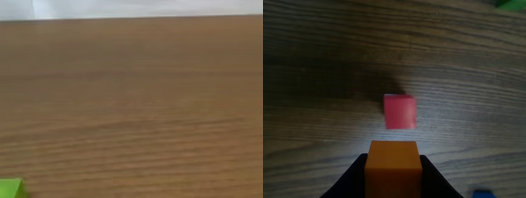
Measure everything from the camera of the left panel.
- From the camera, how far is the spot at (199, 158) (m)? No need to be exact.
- 0.36 meters
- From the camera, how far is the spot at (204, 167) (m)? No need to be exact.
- 0.35 meters
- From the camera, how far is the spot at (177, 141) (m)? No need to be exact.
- 0.39 meters
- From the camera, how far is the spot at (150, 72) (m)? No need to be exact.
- 0.50 meters
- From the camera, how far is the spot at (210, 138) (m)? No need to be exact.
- 0.39 meters
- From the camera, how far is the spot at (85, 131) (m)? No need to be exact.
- 0.42 meters
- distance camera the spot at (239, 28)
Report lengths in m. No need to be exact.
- 0.58 meters
